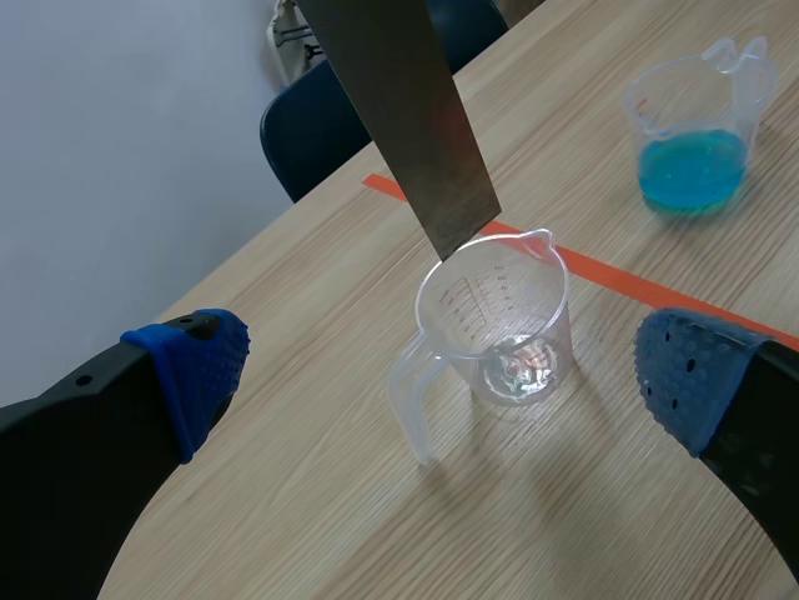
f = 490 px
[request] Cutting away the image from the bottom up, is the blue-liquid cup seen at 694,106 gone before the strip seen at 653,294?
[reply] No
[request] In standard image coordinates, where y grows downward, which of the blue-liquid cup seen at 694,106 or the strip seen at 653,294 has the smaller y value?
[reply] The blue-liquid cup
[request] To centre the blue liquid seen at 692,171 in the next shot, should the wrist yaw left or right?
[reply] Right
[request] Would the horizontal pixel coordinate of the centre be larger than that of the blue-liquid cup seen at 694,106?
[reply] No
